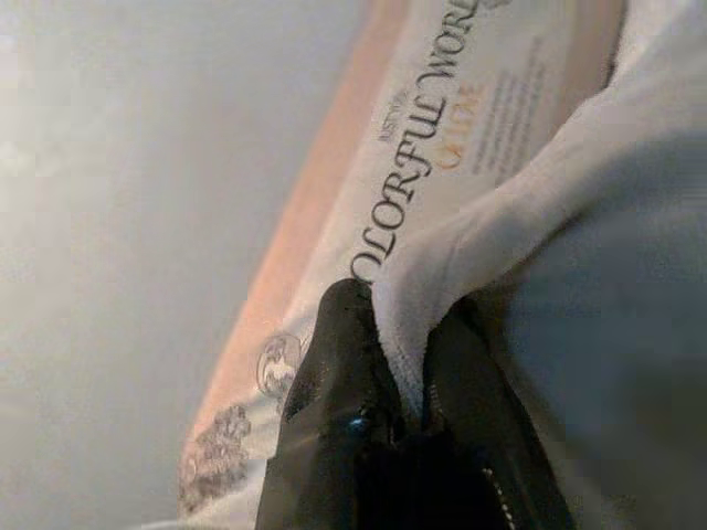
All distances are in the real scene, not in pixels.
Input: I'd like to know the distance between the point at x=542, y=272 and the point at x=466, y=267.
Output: Roughly 2.0 centimeters in a straight line.
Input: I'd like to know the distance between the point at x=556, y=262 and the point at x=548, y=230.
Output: Roughly 0.8 centimeters in a straight line.
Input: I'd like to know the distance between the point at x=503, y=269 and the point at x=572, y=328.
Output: Roughly 2.1 centimeters in a straight line.
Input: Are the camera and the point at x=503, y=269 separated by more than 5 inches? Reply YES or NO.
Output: NO
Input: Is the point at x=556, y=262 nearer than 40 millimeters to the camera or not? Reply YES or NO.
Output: NO
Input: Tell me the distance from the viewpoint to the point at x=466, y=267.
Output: Estimated at 7.5 centimeters.
